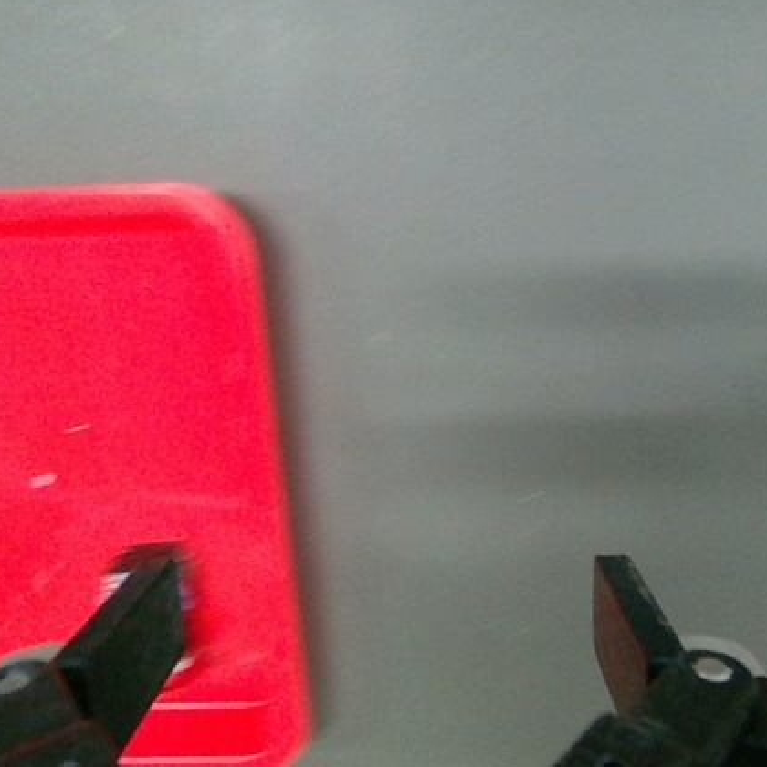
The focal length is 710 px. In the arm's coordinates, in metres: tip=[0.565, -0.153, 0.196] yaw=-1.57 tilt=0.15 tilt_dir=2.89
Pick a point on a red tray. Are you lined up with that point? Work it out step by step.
Red tray: at (57, 369)
Spot straight below the gripper: (430, 364)
Offset right in the picture ≈ -0.195 m
Offset up in the picture ≈ -0.001 m
Picture right, in the arm's axes = (cos(yaw), sin(yaw)) = (cos(-1.57), sin(-1.57)) = (0.001, -1.000)
Picture up, in the arm's axes = (-sin(yaw), cos(yaw)) = (1.000, 0.001)
Move = offset right × picture right + offset up × picture up = -0.195 × (0.001, -1.000) + (-0.001) × (1.000, 0.001) = (-0.001, 0.195) m
Goal = tip + move = (0.565, -0.153) + (-0.001, 0.195) = (0.564, 0.042) m
Length of the move = √((-0.001)² + 0.195²) = 0.195 m
Lined up (within 0.02 m)? 0.195 ≥ 0.02, so no
